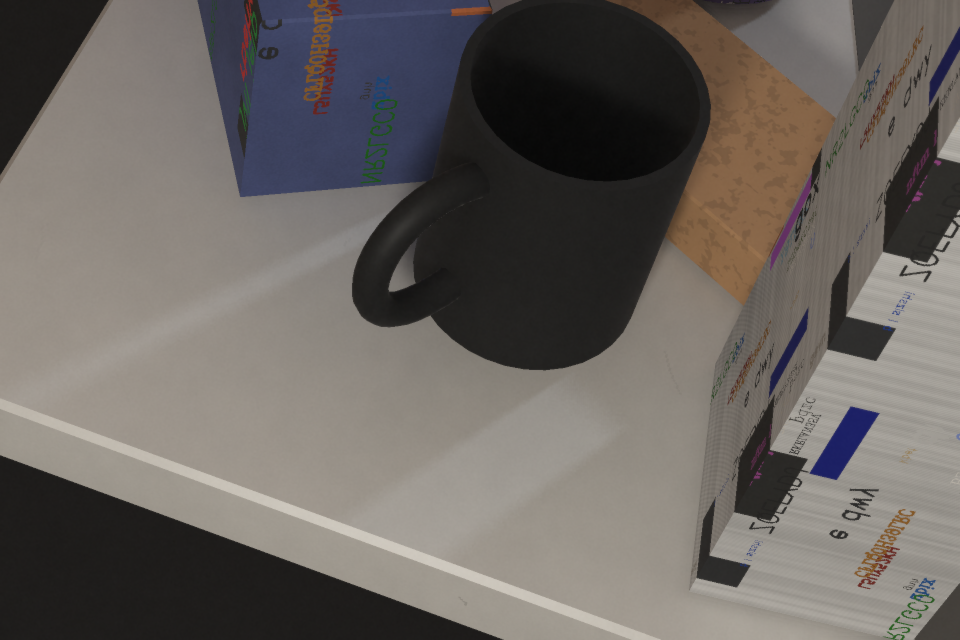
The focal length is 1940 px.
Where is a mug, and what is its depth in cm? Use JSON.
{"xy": [530, 225], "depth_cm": 51.1}
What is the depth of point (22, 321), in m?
0.544
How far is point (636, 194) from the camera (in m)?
0.501
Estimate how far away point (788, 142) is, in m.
0.599
